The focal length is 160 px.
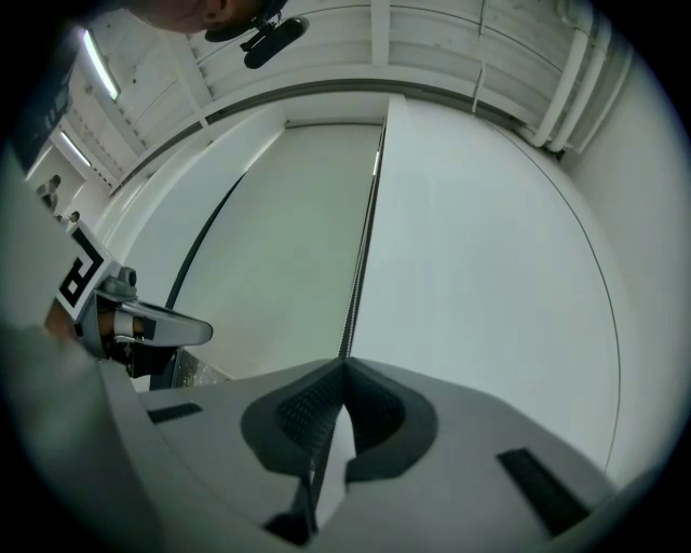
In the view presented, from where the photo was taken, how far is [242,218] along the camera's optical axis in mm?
596

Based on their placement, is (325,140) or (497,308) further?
(325,140)

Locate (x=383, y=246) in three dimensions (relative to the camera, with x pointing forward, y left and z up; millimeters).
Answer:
(213, -48, 42)

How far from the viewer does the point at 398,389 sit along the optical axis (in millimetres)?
64

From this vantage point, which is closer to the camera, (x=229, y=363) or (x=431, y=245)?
(x=431, y=245)

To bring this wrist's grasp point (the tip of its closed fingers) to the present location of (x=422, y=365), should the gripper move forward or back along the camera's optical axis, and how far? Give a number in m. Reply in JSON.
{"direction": "forward", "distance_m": 0.045}

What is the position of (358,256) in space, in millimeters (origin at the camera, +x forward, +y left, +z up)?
(490, -34, 66)

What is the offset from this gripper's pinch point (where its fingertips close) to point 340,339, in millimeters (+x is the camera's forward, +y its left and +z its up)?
(300, 11, -106)

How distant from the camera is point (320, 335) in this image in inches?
16.31

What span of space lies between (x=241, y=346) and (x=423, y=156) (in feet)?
2.367

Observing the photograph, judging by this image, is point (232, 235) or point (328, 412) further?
point (232, 235)

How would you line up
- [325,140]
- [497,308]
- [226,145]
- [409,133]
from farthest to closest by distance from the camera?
[325,140]
[226,145]
[409,133]
[497,308]

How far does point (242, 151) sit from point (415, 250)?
1058mm

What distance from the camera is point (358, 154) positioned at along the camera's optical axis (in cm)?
70.4

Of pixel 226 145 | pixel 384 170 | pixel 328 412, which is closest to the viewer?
pixel 328 412

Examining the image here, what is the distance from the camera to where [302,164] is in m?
0.701

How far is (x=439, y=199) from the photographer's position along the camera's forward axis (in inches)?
9.99

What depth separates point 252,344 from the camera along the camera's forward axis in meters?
0.421

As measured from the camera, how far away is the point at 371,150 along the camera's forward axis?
717 millimetres

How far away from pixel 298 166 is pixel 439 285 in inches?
33.04

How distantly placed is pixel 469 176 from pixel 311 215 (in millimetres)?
500

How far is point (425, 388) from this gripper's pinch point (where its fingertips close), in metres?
0.062

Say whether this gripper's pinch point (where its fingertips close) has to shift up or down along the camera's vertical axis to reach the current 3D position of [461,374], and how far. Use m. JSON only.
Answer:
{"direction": "down", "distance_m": 0.054}

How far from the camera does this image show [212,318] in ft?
1.501

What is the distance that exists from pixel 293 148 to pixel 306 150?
0.105 meters

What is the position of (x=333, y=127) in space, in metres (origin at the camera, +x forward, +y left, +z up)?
(0.863, 0.098, 1.013)

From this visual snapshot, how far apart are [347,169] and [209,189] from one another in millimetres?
655
